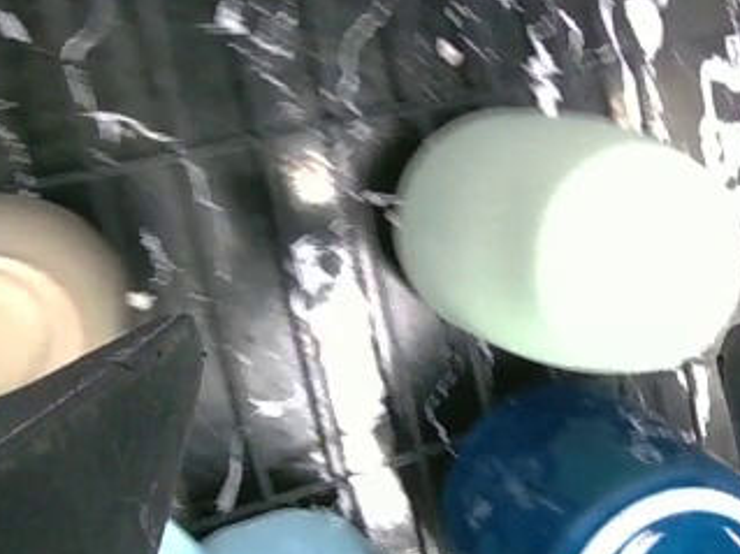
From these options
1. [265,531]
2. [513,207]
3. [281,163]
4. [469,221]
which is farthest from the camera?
[281,163]

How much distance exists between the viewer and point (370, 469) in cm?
33.4

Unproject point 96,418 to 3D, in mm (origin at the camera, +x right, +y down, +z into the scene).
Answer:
(-32, 16, 112)

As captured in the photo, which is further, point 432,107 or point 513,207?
point 432,107

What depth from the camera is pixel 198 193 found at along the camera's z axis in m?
0.309

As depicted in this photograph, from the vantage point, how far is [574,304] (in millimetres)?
203

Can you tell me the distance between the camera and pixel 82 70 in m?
0.297

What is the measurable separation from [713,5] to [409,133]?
0.134 meters

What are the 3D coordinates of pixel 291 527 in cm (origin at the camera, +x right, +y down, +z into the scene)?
(-2.4, 7.8, 29.2)

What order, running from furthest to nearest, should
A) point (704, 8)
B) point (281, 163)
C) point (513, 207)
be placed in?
point (704, 8)
point (281, 163)
point (513, 207)

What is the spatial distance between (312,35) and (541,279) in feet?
0.483

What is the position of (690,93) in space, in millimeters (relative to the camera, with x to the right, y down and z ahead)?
(126, -72, 341)

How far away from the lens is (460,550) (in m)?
0.299

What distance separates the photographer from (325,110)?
0.314 m

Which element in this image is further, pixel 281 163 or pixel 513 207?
pixel 281 163

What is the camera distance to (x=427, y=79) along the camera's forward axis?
31.9cm

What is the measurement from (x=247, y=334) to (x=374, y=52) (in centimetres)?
10.7

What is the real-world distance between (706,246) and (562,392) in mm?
114

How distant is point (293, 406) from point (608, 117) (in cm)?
15.8

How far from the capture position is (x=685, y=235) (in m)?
0.204

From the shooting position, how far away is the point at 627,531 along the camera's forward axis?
235 millimetres

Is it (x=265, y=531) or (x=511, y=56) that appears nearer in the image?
(x=265, y=531)

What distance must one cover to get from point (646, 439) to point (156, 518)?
17.1 centimetres
